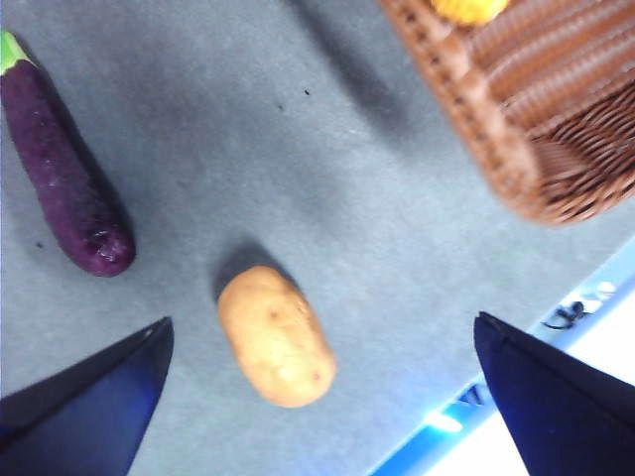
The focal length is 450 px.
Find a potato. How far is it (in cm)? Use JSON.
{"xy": [277, 336], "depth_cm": 26.1}
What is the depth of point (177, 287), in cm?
30.6
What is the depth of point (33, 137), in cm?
27.1
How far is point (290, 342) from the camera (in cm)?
26.2
